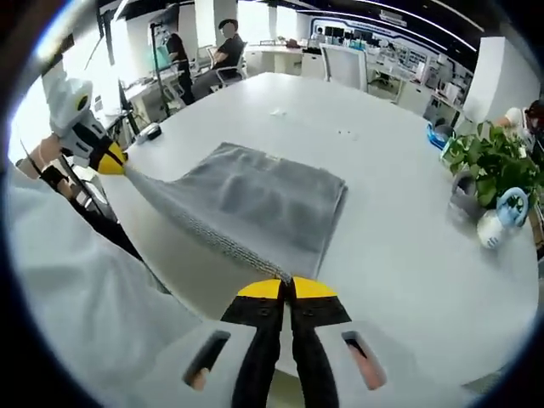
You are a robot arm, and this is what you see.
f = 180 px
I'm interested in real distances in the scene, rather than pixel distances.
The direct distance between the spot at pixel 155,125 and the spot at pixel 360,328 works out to 794 millimetres.
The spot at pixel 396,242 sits 290 millimetres from the camera.
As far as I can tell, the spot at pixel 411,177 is 403 millimetres from the camera.
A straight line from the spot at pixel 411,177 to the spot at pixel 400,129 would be 306 millimetres long.
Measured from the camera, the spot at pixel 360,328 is 51 millimetres away.
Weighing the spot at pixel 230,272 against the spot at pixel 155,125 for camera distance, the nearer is the spot at pixel 230,272.
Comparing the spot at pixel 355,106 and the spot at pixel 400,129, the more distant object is the spot at pixel 355,106.
